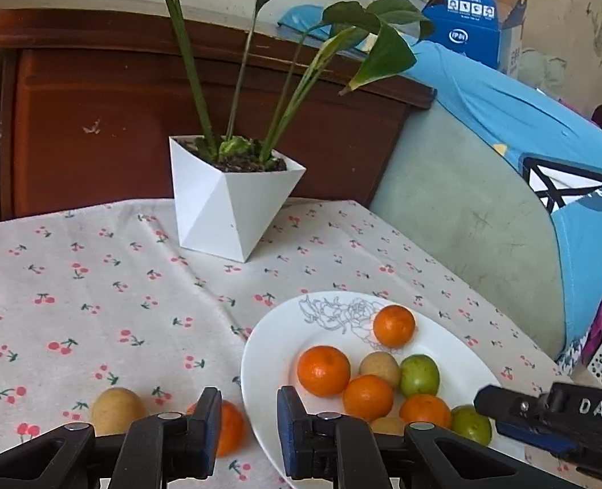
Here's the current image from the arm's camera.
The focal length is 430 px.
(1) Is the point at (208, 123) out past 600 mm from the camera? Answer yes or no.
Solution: No.
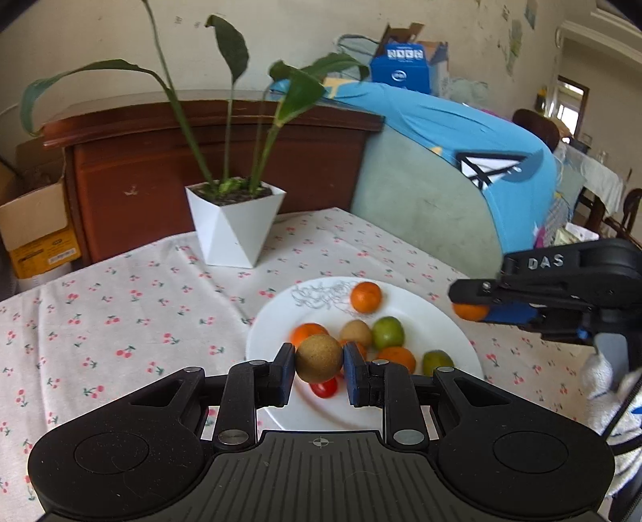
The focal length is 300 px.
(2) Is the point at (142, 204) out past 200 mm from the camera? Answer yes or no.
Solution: Yes.
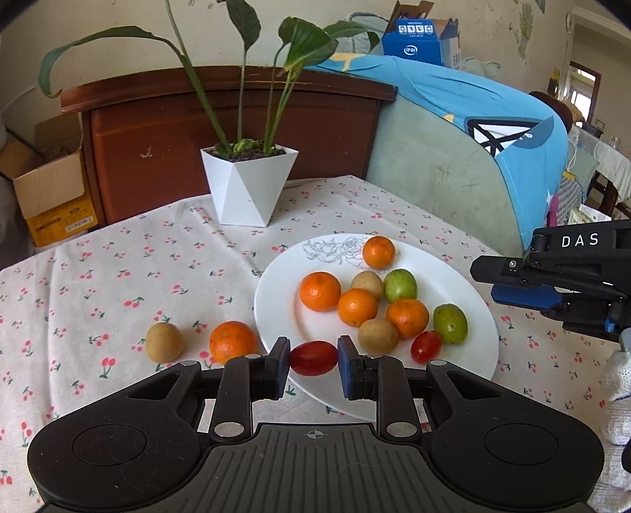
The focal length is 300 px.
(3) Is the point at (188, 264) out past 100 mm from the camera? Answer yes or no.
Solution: Yes.
